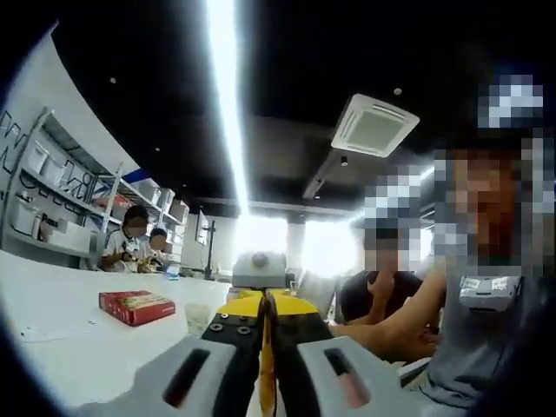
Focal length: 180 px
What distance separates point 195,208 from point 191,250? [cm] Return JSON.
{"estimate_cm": 130.1}
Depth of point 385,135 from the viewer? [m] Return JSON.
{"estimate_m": 1.839}
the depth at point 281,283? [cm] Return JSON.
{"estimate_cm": 24.1}
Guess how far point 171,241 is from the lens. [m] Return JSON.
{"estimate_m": 3.935}
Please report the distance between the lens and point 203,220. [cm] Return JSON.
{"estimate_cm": 212.0}
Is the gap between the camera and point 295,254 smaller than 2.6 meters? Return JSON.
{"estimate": false}
